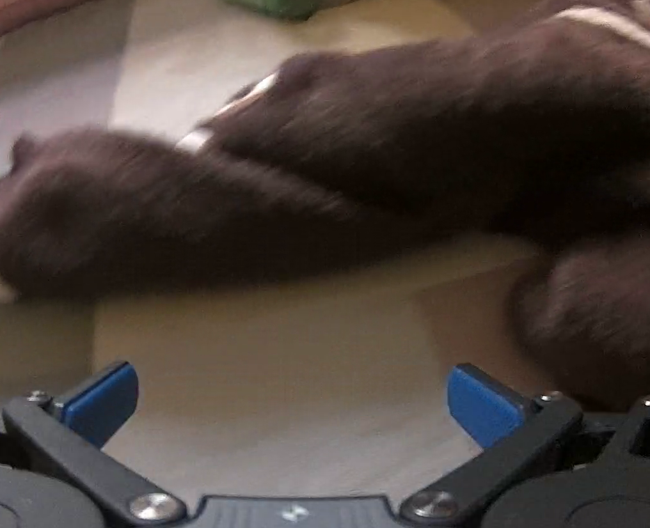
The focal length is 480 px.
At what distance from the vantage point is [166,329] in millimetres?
249

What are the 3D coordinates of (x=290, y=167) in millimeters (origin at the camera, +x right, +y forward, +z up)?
(-17, 231, 47)

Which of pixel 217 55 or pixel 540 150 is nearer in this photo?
pixel 540 150

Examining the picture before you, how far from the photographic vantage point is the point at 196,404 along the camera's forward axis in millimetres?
224

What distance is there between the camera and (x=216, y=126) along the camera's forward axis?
254mm

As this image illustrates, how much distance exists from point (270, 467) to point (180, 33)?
0.441 meters

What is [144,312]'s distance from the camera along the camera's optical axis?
0.840 ft

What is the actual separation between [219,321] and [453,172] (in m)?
0.142

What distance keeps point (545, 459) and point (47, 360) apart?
26.0 cm

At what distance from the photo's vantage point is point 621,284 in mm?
161

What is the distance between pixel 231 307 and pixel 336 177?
0.294 ft

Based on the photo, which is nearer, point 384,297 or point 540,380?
point 540,380

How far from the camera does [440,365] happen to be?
0.226 meters

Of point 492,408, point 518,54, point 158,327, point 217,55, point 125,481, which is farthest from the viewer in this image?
point 217,55

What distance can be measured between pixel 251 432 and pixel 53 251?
0.457 feet

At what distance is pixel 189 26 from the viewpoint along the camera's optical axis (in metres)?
0.463

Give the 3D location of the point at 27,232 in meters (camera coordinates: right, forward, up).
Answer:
(-0.161, 0.225, 0.016)

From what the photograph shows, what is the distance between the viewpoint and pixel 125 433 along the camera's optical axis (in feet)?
0.704

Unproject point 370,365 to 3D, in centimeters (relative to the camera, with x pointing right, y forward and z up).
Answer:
(2.2, 23.1, -4.9)

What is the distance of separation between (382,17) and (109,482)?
467mm

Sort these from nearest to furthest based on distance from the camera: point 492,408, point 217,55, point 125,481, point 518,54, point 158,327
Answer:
point 125,481, point 492,408, point 518,54, point 158,327, point 217,55

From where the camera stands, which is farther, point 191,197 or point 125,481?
point 191,197

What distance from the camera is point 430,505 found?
64 millimetres
